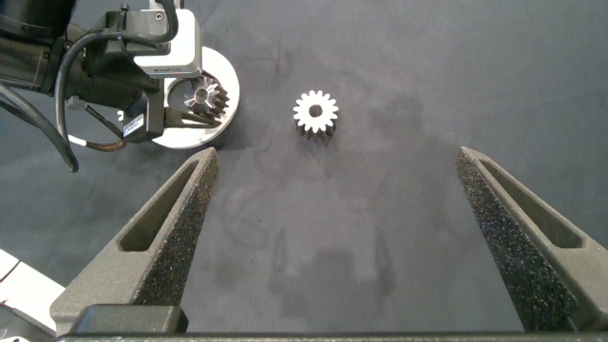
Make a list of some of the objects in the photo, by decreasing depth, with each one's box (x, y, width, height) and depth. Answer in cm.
white round plate: [153, 47, 86, 102]; 38.8 cm
silver metal gear: [294, 90, 44, 51]; 35.9 cm
silver metal gear: [184, 76, 45, 41]; 34.3 cm

